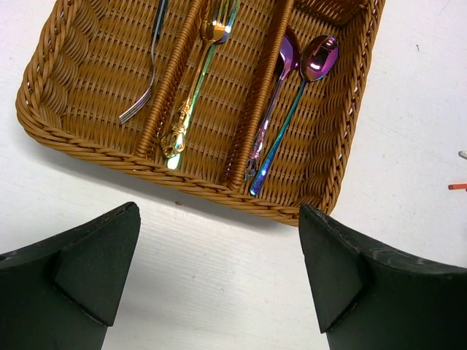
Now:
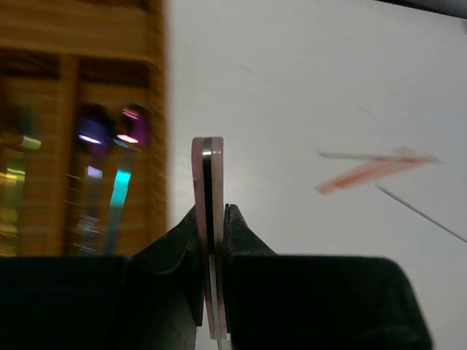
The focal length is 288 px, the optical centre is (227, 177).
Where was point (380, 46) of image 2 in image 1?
out of view
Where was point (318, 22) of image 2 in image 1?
out of view
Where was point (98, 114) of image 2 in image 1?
[290, 38]
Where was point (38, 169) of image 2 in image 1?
[226, 67]
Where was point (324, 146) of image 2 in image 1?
out of view
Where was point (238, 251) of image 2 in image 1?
on the gripper
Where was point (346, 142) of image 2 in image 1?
out of view
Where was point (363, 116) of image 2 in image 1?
out of view
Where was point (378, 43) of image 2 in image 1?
out of view
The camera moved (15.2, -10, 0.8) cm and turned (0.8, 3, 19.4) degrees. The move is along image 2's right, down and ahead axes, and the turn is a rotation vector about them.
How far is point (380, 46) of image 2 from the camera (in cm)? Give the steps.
In image 1: out of view, so can't triangulate
Estimated depth ~ 50.3 cm
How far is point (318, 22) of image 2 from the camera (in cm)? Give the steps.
In image 1: out of view, so can't triangulate
Estimated depth ~ 47.1 cm
